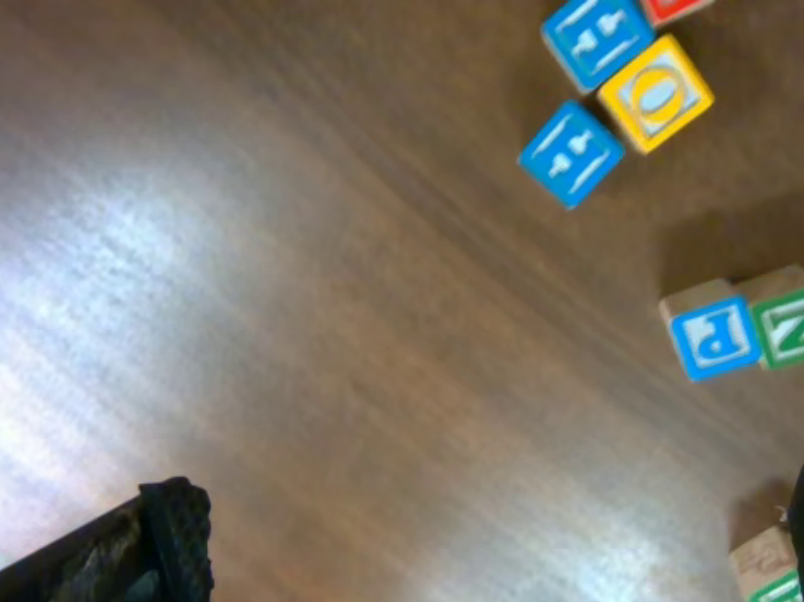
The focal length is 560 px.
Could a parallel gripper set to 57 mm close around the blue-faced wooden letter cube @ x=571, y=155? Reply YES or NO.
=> YES
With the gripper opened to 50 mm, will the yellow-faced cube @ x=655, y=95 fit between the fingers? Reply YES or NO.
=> YES
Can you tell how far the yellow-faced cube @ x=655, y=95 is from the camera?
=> 204 mm
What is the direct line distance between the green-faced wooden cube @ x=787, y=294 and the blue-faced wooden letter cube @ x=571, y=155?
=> 101 mm
